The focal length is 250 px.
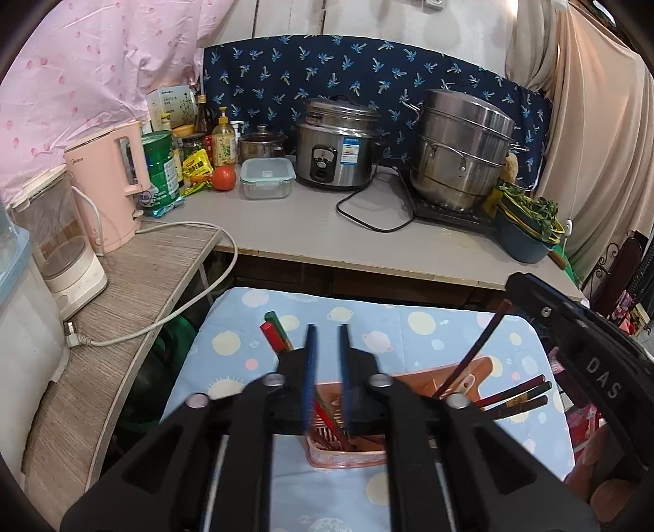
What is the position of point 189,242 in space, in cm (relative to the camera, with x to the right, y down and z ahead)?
(-27.0, -4.4, 43.6)

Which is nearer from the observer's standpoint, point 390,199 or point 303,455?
point 303,455

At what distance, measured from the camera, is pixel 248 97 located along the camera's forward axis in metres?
0.806

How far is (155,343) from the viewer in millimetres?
453

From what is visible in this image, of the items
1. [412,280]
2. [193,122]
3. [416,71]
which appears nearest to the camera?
[412,280]

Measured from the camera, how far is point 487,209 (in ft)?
2.268

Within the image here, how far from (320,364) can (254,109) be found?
963 millimetres

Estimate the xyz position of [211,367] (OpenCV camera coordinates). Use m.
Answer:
(-0.174, 0.152, 0.324)

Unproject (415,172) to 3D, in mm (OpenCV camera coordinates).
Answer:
(255, -270, 666)

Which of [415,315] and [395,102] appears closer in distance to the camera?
[415,315]

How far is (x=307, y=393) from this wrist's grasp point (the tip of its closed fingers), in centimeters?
5.5

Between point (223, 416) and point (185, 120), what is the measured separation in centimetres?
103.7

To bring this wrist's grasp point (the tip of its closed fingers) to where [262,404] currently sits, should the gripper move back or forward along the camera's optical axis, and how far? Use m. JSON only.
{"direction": "back", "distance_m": 0.066}

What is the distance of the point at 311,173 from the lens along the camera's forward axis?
0.685 m

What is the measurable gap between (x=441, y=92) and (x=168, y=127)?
0.770 metres

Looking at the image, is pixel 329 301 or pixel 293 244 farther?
pixel 293 244

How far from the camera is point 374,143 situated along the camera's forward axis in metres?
0.668

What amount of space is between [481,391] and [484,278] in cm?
27.7

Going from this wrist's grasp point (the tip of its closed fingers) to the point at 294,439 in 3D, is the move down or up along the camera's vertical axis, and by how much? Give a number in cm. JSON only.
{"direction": "down", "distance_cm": 18.5}

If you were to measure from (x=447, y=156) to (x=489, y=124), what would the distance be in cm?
14.9

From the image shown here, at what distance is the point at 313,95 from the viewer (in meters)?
0.781

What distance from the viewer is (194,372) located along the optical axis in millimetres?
312

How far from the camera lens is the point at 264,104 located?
0.830m

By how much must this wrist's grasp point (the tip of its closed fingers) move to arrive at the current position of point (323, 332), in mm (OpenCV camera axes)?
(-7, 74, 267)

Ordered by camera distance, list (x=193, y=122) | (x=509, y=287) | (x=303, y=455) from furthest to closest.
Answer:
(x=193, y=122), (x=303, y=455), (x=509, y=287)

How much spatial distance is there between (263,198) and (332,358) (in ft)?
1.523

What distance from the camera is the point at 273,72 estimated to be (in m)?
0.725
